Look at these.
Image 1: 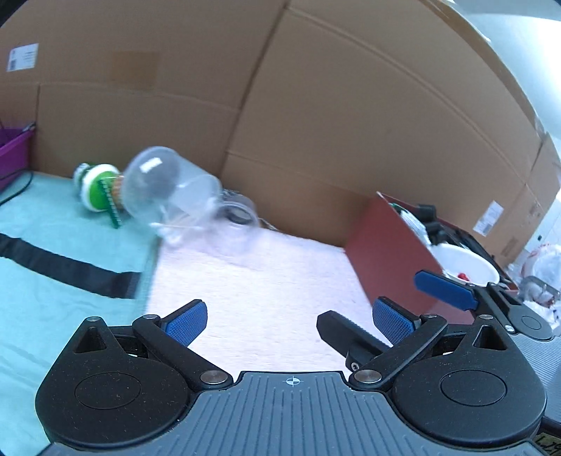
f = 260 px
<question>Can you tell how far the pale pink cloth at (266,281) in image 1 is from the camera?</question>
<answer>29.4 cm.</answer>
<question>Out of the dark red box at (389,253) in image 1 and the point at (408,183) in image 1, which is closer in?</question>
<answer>The dark red box at (389,253) in image 1.</answer>
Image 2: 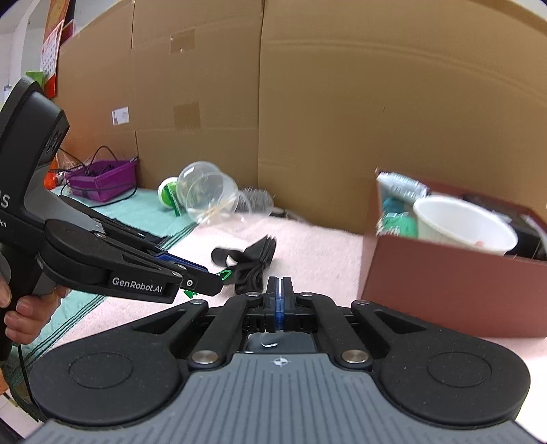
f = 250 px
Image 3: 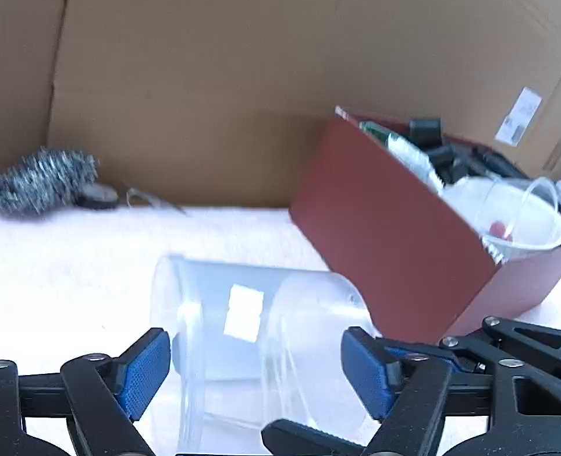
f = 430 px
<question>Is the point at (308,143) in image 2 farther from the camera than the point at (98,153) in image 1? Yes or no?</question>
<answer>Yes.</answer>
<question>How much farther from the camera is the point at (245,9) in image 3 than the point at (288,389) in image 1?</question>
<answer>25.4 cm.</answer>
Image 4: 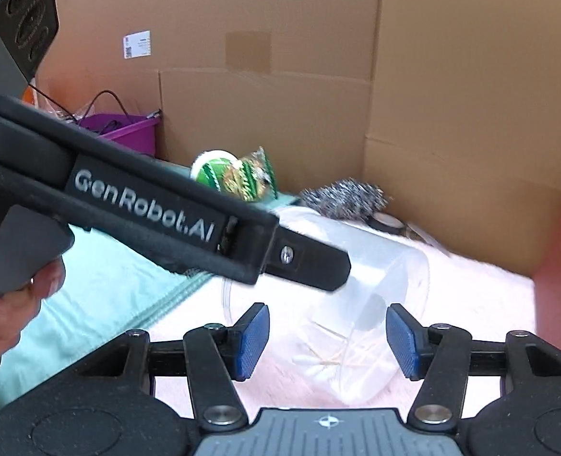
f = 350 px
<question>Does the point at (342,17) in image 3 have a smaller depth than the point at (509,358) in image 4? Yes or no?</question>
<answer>No.</answer>
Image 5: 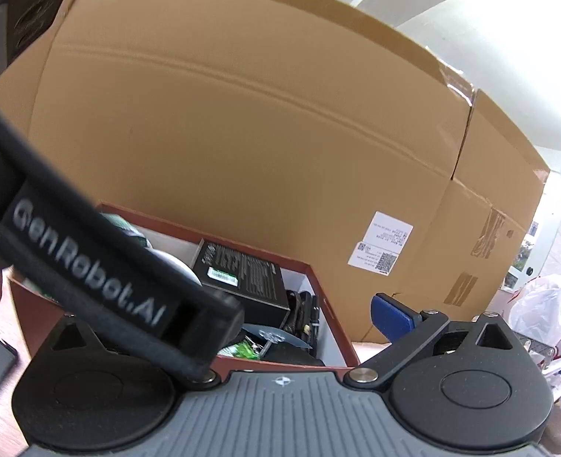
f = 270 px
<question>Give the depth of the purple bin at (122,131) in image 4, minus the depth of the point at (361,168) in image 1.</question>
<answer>11.1 cm.</answer>
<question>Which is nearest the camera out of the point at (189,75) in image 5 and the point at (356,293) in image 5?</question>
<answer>The point at (189,75) in image 5.</answer>
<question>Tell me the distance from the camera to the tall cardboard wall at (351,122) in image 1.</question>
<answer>34.2 cm.</answer>
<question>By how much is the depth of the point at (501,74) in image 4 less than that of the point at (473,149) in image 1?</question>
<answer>10.5 cm.</answer>
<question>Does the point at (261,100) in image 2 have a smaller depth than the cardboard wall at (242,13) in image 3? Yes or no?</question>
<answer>No.</answer>
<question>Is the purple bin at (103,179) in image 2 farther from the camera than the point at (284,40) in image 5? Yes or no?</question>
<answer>Yes.</answer>
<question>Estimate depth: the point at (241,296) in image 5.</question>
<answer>24.1 cm.</answer>
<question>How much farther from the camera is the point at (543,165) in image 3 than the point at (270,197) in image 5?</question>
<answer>39.4 cm.</answer>
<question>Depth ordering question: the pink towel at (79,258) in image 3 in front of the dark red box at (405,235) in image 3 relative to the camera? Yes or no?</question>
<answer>Yes.</answer>
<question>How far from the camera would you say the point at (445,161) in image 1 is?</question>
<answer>39.7 cm.</answer>
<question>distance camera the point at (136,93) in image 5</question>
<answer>29.3 cm.</answer>
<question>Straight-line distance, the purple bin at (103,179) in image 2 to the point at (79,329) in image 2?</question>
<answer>40.1 cm.</answer>
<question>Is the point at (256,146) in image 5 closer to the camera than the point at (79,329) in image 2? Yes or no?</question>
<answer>No.</answer>
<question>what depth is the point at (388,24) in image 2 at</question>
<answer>27.0 cm.</answer>
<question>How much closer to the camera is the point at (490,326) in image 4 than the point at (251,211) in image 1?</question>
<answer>10.7 cm.</answer>
